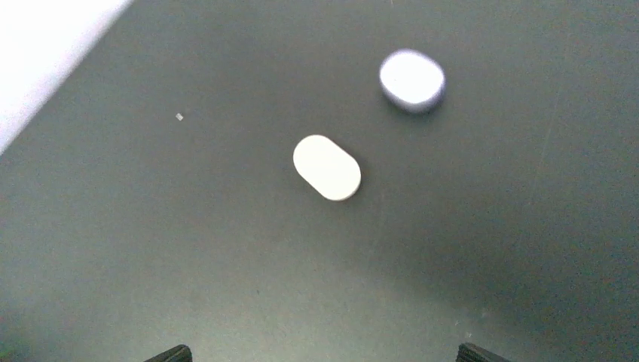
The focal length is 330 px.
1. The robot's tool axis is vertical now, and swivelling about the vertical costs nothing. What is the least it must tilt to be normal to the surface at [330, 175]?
approx. 3 deg
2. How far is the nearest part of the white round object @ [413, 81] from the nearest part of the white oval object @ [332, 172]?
approx. 6.2 centimetres
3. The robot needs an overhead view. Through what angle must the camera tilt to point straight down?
approx. 30 deg
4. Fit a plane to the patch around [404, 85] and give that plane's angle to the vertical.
approx. 80 deg
